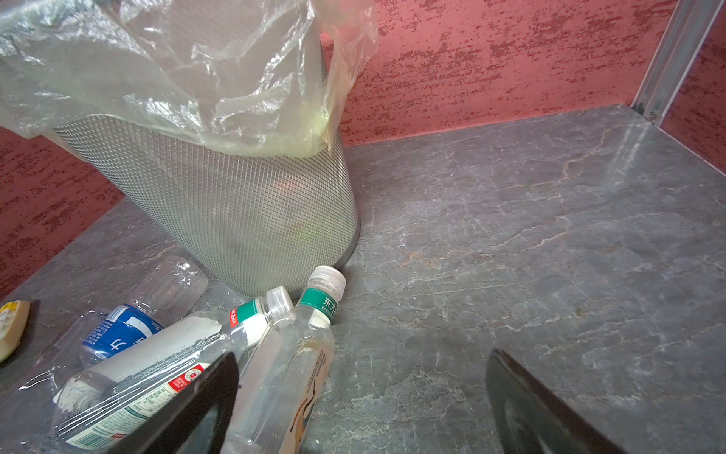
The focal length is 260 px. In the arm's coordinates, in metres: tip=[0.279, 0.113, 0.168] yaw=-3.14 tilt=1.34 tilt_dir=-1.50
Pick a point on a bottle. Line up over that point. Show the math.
Bottle: pixel (107, 401)
Where the gripper would land: (411, 453)
Error right in the image: about -0.251 m
Error up in the image: about 0.034 m
Image right, in the arm's axes = (cos(yaw), sin(yaw)) = (cos(-3.14), sin(-3.14)) = (-1.000, -0.002)
Image up, in the arm's axes = (-sin(yaw), cos(yaw)) = (0.002, -1.000)
Move = error right * image right + error up * image up = -0.251 * (-1.000, -0.002) + 0.034 * (0.002, -1.000) = (0.251, -0.033) m
Goal = tip + move = (0.279, 0.113) + (0.251, -0.033) = (0.530, 0.080) m
Distance to move = sqrt(0.251^2 + (-0.033)^2) = 0.253 m
Lined up before the move (within 0.02 m)? 0.253 >= 0.02, so no
